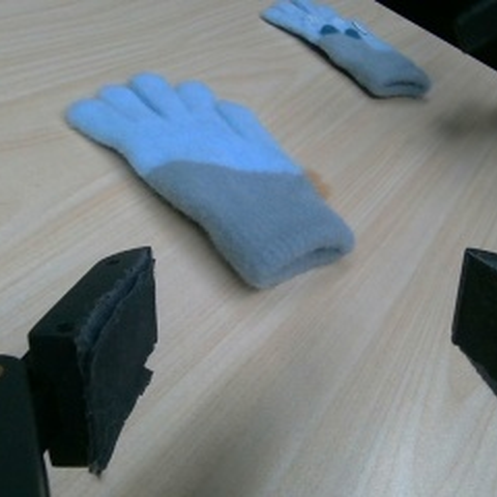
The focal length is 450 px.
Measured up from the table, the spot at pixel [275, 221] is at 1.8 cm.
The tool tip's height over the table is 5.0 cm.
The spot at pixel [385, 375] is 0.0 cm above the table.
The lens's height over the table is 13.4 cm.
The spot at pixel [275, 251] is 1.8 cm above the table.
